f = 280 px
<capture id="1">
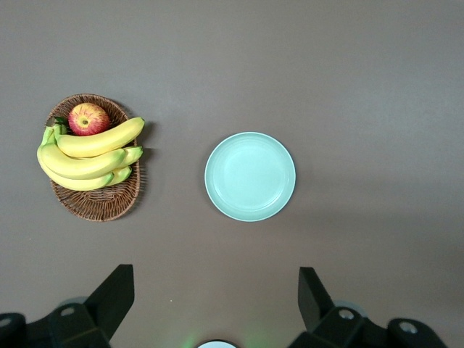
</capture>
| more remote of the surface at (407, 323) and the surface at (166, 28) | The surface at (166, 28). |
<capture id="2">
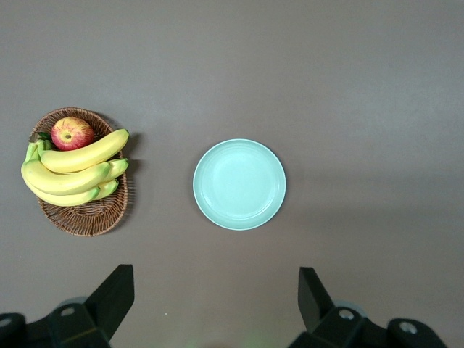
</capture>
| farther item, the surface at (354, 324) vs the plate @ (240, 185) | The plate @ (240, 185). |
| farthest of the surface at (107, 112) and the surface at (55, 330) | The surface at (107, 112). |
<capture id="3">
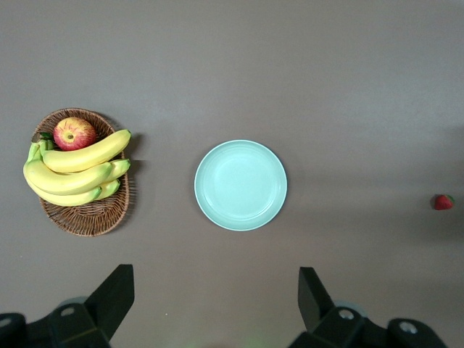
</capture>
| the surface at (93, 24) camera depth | 0.590 meters. |
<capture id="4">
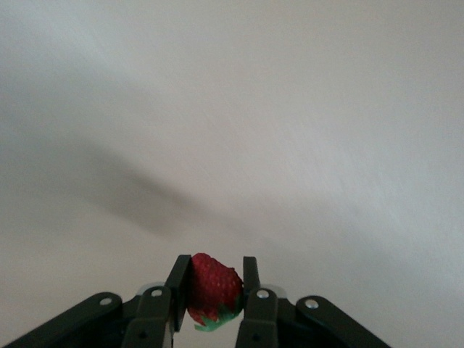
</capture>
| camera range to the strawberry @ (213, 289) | 0.132 meters. |
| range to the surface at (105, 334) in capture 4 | 0.104 meters. |
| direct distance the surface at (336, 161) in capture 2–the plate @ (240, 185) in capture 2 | 0.218 meters. |
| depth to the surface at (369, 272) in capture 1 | 0.669 meters. |
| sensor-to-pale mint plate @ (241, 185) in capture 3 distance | 0.624 meters. |
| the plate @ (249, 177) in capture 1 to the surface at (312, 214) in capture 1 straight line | 0.172 meters. |
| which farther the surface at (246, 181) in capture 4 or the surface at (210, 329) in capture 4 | The surface at (246, 181) in capture 4. |
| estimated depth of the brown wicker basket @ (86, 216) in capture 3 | 0.640 meters. |
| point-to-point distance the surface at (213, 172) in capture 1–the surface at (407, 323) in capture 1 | 0.545 meters. |
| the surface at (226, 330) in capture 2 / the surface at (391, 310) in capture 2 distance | 0.396 meters. |
